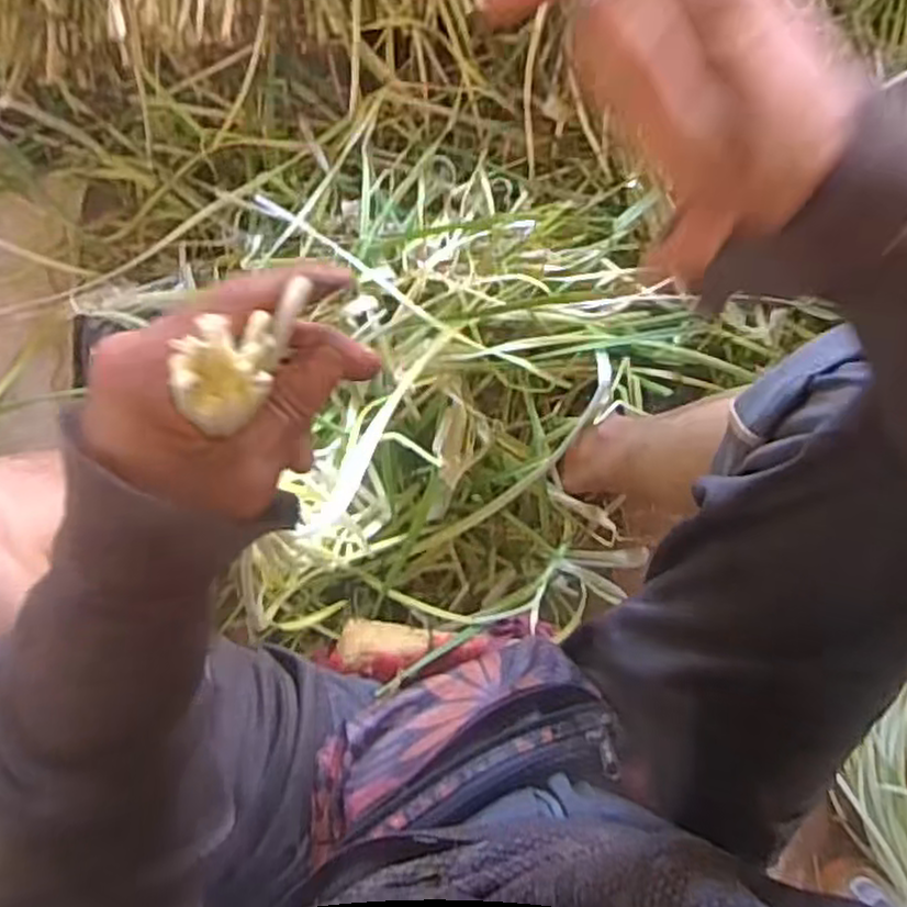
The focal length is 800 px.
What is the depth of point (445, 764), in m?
0.459
